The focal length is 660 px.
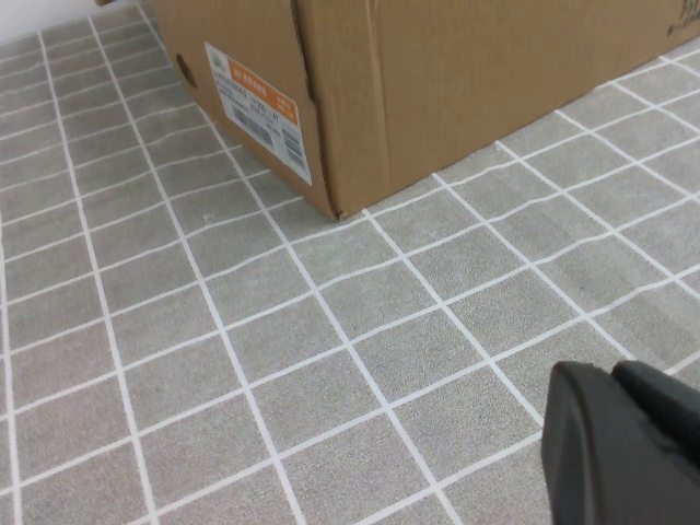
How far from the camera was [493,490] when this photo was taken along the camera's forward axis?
235mm

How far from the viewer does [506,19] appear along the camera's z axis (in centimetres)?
33.9

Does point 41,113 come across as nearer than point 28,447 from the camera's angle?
No

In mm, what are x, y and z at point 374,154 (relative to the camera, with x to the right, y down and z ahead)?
(15, -63, 340)

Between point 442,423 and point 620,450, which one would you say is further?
point 442,423

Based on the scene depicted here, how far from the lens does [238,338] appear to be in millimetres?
303

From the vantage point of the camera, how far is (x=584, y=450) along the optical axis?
0.271ft

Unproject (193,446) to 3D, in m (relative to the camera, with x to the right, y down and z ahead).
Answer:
(-0.061, 0.067, 0.264)

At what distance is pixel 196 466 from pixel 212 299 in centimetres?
9.2

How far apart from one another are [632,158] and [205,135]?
0.859 feet

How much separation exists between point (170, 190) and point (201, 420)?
0.173 m

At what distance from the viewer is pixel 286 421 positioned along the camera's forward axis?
0.876 feet

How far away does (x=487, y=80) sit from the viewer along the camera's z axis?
35.7cm

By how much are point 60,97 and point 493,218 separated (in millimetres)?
351

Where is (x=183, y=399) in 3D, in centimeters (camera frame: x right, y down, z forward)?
(-6.9, 5.2, 28.2)

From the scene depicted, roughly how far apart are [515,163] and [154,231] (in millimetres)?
205

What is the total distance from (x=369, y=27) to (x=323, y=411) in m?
0.168

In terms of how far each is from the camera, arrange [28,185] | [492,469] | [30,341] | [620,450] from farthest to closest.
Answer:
[28,185], [30,341], [492,469], [620,450]

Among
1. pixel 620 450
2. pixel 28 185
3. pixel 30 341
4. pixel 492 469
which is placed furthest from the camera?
pixel 28 185

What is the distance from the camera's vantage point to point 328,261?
0.333 metres

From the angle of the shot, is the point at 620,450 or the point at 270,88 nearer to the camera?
the point at 620,450

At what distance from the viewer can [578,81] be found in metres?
0.406

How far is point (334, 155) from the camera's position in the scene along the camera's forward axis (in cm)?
32.7
